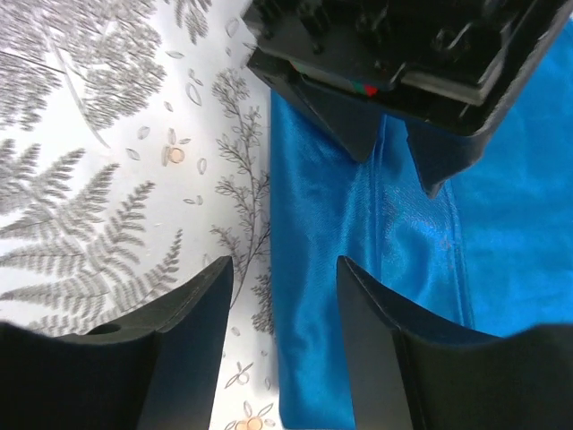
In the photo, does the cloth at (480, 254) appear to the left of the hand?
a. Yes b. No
b
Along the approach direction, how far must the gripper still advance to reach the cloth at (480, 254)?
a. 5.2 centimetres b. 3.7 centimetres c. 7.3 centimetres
b
